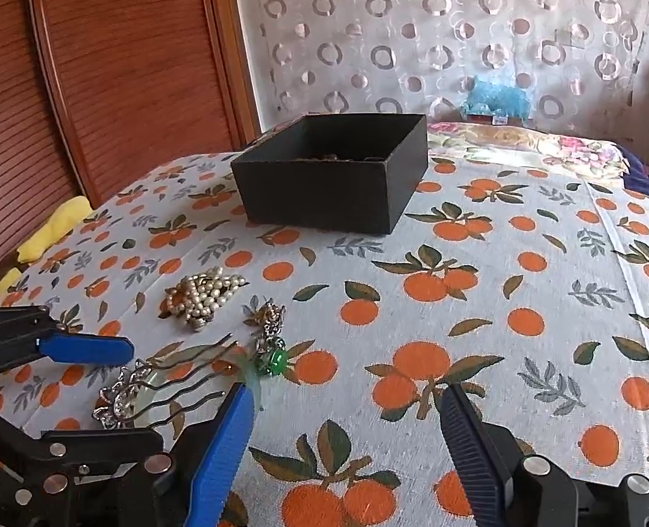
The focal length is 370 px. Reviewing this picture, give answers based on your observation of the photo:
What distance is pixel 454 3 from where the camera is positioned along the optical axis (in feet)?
5.018

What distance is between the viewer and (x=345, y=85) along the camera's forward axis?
2056 mm

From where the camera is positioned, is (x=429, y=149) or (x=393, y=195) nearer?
(x=393, y=195)

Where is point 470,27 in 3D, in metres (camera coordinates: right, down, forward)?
(0.747, -1.287, 1.581)

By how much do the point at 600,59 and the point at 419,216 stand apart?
1995mm

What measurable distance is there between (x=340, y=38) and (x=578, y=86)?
134.8 centimetres

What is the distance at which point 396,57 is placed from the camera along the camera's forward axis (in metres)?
1.839

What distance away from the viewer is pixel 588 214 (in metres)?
0.252

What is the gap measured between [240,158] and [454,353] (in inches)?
8.62

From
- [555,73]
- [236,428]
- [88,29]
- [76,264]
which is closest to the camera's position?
[236,428]

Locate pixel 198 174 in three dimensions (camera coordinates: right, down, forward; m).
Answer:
(-0.162, -0.117, 0.452)

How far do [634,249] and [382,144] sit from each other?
9.53 inches

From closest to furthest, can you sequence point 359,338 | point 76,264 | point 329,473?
point 329,473, point 359,338, point 76,264

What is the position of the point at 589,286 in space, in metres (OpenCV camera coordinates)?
(0.165, 0.011, 0.189)

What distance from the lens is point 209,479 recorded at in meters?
0.072

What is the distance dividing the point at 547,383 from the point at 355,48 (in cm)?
218.2

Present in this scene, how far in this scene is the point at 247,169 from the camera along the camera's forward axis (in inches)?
10.91

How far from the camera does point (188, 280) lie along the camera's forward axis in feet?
0.789

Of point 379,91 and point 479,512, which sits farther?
point 379,91

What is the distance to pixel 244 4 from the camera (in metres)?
1.908

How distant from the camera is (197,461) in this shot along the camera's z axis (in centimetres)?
7.4

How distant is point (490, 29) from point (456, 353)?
2060 mm

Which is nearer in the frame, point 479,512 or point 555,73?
point 479,512
